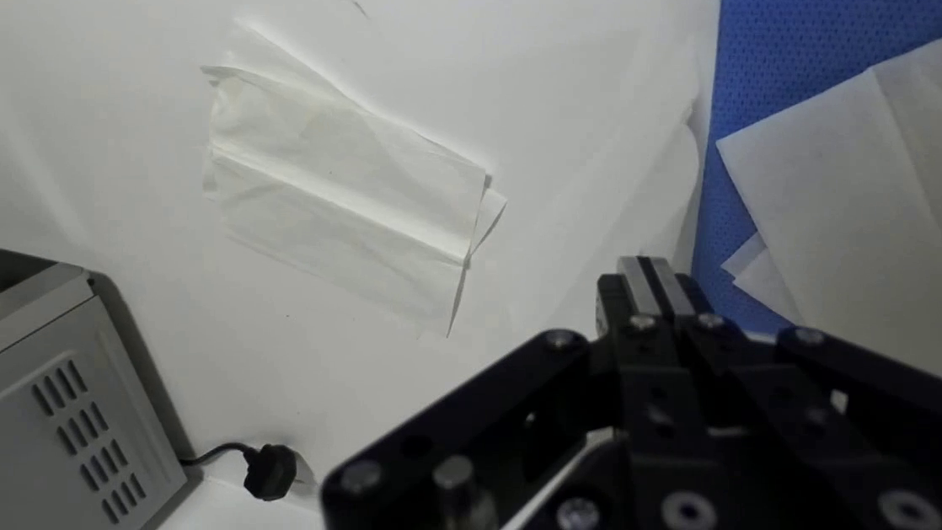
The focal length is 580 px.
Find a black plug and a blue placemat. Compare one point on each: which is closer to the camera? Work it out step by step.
Black plug: at (271, 463), depth: about 55.0 cm
Blue placemat: at (814, 21), depth: about 24.5 cm
Depths: 24.5 < 55.0
Closer: blue placemat
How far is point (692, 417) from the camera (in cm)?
8.9
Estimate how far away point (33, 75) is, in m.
0.437
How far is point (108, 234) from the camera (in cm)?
50.4
